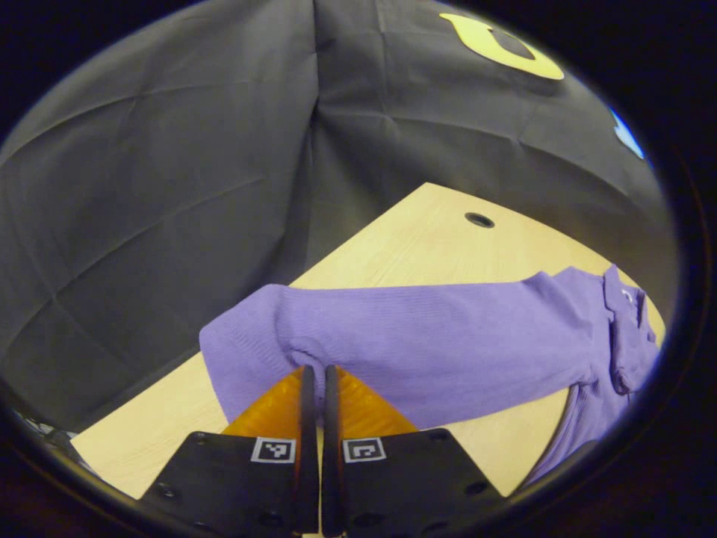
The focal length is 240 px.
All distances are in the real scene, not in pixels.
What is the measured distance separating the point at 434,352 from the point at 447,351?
11 millimetres

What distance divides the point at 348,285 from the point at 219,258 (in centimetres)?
50.3

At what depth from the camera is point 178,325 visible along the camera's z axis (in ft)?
1.686

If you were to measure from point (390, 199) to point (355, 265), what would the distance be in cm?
48.0

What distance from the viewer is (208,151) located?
0.428 m

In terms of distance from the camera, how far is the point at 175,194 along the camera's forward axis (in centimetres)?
40.7

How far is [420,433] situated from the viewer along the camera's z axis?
68 mm

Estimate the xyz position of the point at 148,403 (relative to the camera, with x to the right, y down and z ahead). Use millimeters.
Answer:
(-151, 117, 97)

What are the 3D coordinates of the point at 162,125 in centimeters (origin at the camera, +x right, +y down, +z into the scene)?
(-41.4, -38.1, 29.9)

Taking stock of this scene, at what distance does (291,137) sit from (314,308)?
65.7 centimetres

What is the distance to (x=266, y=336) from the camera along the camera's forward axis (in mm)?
155

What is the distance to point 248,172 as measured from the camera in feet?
1.792

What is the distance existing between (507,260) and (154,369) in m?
0.911

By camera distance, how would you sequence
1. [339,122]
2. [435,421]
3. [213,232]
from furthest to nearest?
1. [339,122]
2. [213,232]
3. [435,421]

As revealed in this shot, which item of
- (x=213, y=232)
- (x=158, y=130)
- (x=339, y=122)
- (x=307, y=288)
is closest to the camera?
(x=307, y=288)

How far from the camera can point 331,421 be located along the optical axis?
0.081 m

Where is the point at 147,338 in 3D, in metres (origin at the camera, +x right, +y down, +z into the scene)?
(-0.561, 0.216, 0.432)

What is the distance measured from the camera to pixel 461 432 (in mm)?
120

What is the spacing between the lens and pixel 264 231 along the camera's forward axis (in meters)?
0.668

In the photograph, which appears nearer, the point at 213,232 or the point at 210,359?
the point at 210,359

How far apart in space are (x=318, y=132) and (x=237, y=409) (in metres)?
0.832

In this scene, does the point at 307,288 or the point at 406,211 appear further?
the point at 406,211

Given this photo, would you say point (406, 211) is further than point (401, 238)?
Yes
